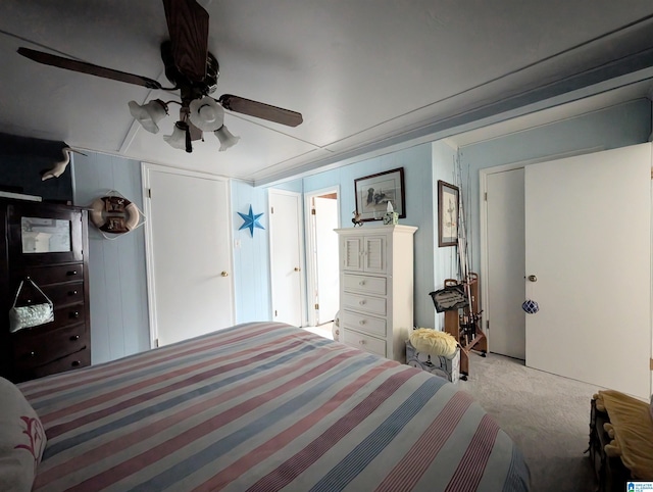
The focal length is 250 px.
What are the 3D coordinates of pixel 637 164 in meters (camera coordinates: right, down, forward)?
(2.38, -0.62, 1.90)

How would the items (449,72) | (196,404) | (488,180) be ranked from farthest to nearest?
(488,180) > (449,72) > (196,404)

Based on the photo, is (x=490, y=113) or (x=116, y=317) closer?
(x=490, y=113)

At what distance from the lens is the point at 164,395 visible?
98 centimetres

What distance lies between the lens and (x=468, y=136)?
2.62 meters

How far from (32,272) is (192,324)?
1460 mm

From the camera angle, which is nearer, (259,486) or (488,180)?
(259,486)

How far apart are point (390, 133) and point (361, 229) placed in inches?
36.6

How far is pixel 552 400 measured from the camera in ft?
6.43

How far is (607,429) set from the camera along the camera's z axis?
1.16 metres

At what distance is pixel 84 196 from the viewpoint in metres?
2.16

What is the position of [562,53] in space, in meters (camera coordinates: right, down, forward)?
(1.11, -0.90, 1.16)

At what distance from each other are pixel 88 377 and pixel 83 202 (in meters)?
1.76

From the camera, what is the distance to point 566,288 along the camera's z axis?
2230mm

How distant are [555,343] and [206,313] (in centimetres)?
356

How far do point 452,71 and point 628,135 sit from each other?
6.53 ft

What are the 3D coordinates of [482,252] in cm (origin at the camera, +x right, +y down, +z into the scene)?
(177, 8, 282)

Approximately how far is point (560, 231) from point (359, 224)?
188cm

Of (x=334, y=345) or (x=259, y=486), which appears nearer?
(x=259, y=486)

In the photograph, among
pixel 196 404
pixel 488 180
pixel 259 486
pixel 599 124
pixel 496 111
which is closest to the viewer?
pixel 259 486

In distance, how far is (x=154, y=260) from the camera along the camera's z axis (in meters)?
2.52

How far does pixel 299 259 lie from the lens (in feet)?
12.7

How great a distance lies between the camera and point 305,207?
154 inches
